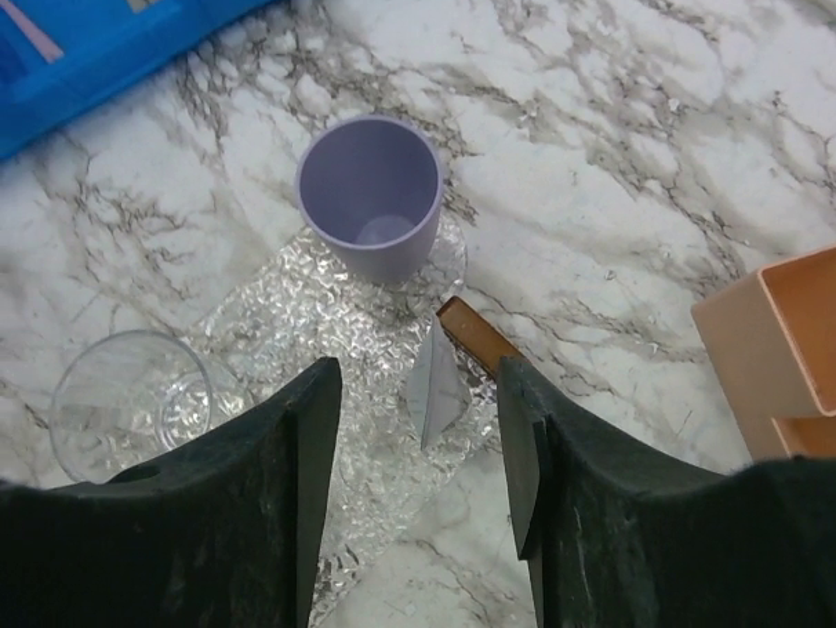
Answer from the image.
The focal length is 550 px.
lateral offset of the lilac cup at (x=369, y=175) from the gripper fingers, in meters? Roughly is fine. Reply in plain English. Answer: Laterally, the lilac cup at (x=369, y=175) lies away from the gripper tips by 0.04 meters to the left.
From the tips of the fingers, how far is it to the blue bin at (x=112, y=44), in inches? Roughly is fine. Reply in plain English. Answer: The distance separating the blue bin at (x=112, y=44) from the fingertips is 15 inches.
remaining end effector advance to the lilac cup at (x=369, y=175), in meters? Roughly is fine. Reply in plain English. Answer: The approach depth from the fingertips to the lilac cup at (x=369, y=175) is about 0.19 meters.
